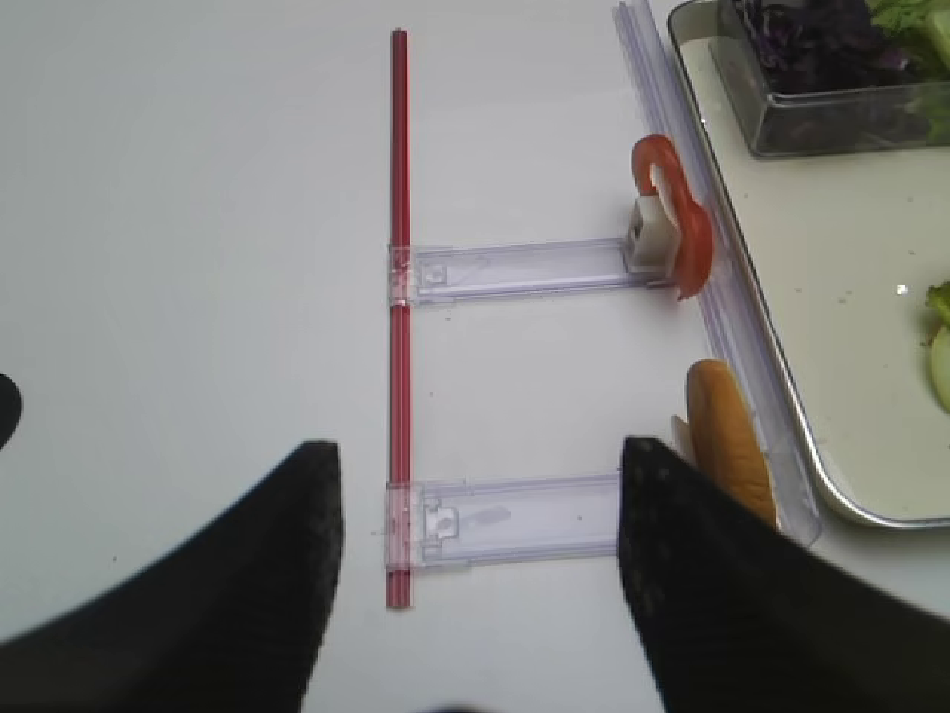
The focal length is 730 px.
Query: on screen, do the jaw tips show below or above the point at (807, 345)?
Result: The jaw tips appear below the point at (807, 345) in the photo.
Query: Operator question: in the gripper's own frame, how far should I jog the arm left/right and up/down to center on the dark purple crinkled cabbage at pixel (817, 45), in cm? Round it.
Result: Move the gripper 21 centimeters to the right and 6 centimeters up.
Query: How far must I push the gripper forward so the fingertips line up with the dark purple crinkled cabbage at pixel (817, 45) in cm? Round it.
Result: I'd say 38 centimeters.
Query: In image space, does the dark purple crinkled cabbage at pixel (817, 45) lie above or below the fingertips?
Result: The dark purple crinkled cabbage at pixel (817, 45) appears above the fingertips in the photo.
